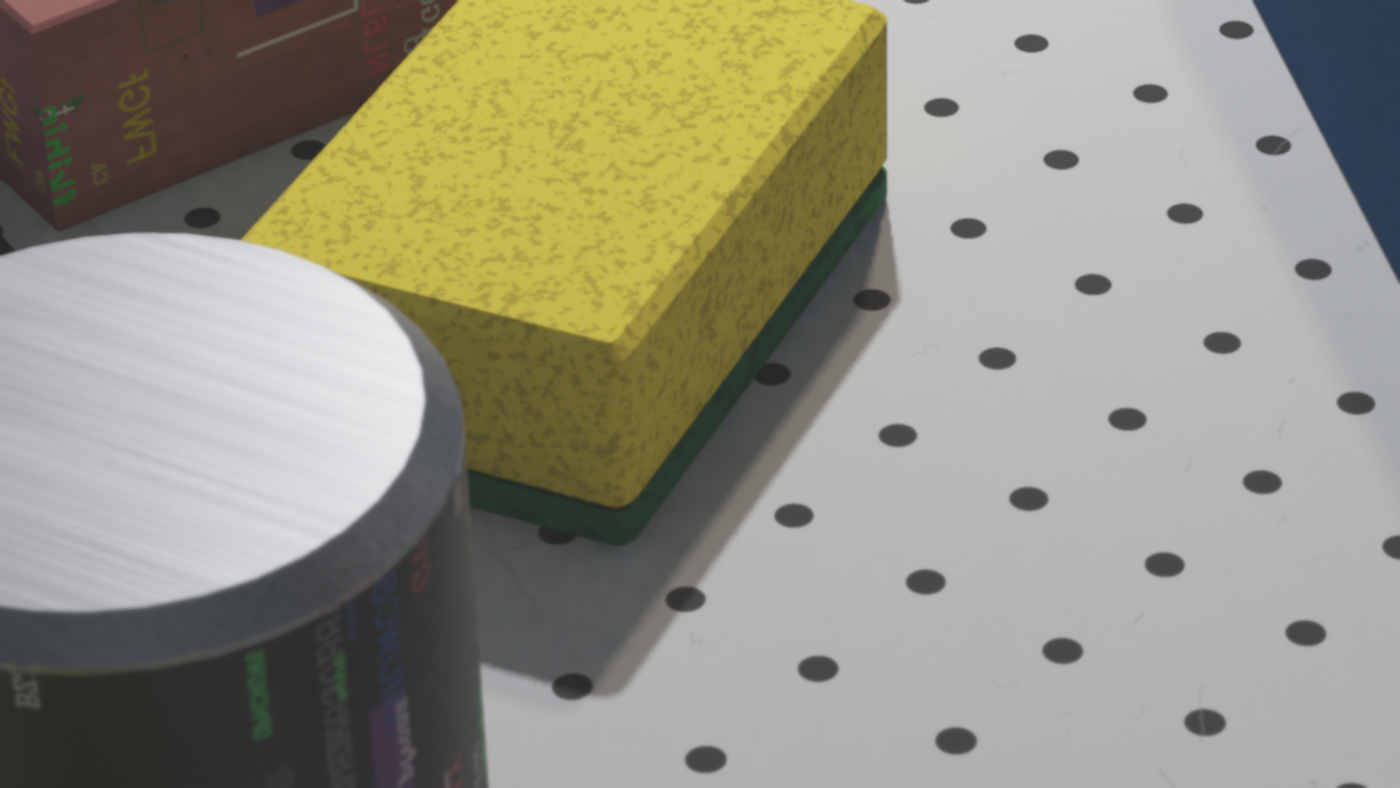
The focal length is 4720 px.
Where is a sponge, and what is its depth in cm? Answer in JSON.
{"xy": [602, 224], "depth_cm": 65.9}
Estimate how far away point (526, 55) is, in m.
0.693
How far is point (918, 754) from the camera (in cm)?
62.1
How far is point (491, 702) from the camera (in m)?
0.631
